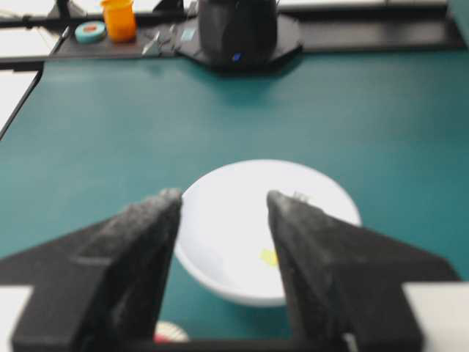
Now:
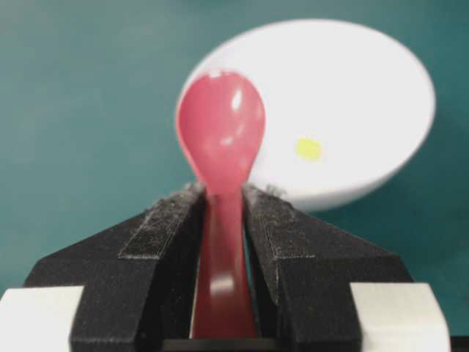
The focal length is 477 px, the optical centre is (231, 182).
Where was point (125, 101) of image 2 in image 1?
[142, 186]
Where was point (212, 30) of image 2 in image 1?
[225, 142]
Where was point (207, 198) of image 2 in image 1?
moved
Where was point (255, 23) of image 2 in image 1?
[260, 143]
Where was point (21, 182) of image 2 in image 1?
[46, 236]
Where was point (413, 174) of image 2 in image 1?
hidden
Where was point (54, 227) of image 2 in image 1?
hidden
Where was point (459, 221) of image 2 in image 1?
hidden
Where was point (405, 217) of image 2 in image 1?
hidden
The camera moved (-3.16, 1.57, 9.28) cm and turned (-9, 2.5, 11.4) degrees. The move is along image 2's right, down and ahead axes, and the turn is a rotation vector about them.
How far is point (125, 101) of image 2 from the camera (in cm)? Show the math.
In image 1: (142, 186)
Lens distortion: small
Without the rotation = (142, 186) rotated by (9, -2.5, -11.4) degrees = (115, 131)
Parallax in y = 131 − 101 = 30 px
Pixels from centre = 131 − 182 = -51 px
Depth = (focal length × move down − pixels from centre × move ahead) / parallax = (477 × 1.57 − (-51) × 9.28) / 30 = (748.89 − (-473.28)) / 30 = 1222.17 / 30 = 40.7 cm
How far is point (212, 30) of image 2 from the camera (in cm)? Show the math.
In image 1: (225, 142)
Lens distortion: small
Without the rotation = (225, 142) rotated by (9, -2.5, -11.4) degrees = (188, 69)
Parallax in y = 69 − 30 = 39 px
Pixels from centre = 69 − 182 = -113 px
Depth = (focal length × move down − pixels from centre × move ahead) / parallax = (477 × 1.57 − (-113) × 9.28) / 39 = (748.89 − (-1048.64)) / 39 = 1797.53 / 39 = 46.1 cm
